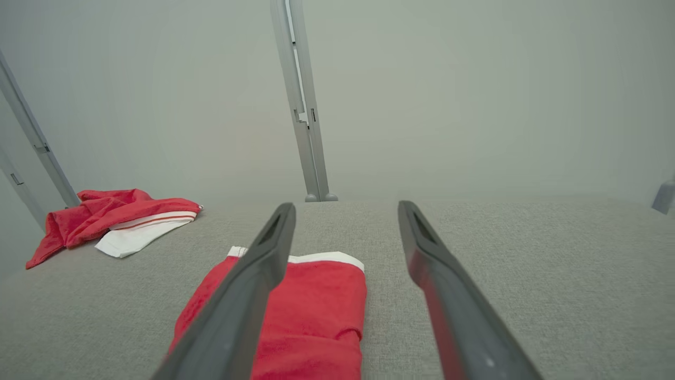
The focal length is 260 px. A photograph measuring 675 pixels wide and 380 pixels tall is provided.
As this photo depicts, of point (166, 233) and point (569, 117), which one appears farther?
point (569, 117)

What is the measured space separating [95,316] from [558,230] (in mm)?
573

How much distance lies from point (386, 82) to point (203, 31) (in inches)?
19.74

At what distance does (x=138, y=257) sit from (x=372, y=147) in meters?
0.572

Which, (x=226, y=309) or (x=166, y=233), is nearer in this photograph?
(x=226, y=309)

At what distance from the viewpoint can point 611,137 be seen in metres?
0.616

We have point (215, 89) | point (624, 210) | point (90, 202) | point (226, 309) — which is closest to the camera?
point (226, 309)

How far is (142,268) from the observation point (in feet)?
1.173

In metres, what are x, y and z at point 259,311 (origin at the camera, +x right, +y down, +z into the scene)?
(-0.022, 0.035, 0.074)

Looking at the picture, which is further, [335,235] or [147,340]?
[335,235]

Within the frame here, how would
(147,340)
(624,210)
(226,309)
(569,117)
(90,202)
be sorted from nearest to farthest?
(226,309) → (147,340) → (624,210) → (90,202) → (569,117)

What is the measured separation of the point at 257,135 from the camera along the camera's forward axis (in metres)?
0.775

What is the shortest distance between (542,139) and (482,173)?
0.163 metres

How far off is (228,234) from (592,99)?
0.850m

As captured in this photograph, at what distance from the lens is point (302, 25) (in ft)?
2.079

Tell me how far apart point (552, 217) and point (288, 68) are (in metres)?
0.645

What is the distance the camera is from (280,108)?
73.0 centimetres

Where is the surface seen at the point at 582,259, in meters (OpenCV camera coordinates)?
(0.272, 0.078, 0.278)

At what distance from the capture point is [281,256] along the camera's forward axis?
0.090 m

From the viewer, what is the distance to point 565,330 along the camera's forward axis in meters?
0.211

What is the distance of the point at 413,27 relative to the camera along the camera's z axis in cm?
59.8

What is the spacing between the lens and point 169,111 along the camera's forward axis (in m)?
0.789

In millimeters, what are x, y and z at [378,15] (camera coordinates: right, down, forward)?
(98, -403, 599)
